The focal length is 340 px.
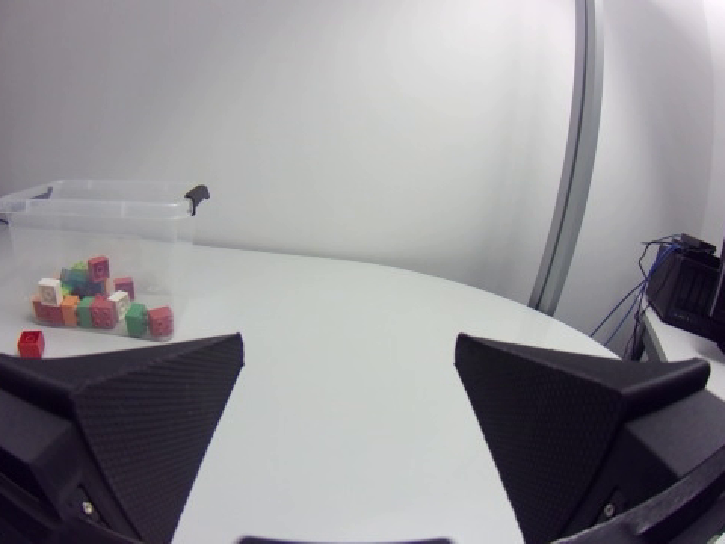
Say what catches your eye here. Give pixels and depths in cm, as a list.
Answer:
- container [95,192]: 41.0 cm

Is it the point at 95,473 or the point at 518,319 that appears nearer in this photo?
the point at 95,473

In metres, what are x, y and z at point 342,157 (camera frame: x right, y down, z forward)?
(-0.046, -0.258, 0.748)

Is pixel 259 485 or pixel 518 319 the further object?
pixel 518 319

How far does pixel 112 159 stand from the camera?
2.122ft

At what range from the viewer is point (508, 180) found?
828mm

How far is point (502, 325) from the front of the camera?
1.925ft

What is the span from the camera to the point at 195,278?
1.873 feet

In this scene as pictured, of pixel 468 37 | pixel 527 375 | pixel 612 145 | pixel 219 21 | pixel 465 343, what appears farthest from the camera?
pixel 612 145

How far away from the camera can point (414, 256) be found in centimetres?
86.0

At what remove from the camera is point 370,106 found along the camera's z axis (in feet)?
2.344

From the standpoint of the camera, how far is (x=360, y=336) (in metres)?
0.489

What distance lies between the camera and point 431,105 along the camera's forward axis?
732 millimetres

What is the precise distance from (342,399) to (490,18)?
91.4 cm

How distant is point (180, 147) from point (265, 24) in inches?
13.56

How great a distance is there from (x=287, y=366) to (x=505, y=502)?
28.0 cm

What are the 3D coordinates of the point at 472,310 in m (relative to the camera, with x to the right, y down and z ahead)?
(0.209, 0.075, 0.633)

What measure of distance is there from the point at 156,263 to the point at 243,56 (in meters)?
0.556
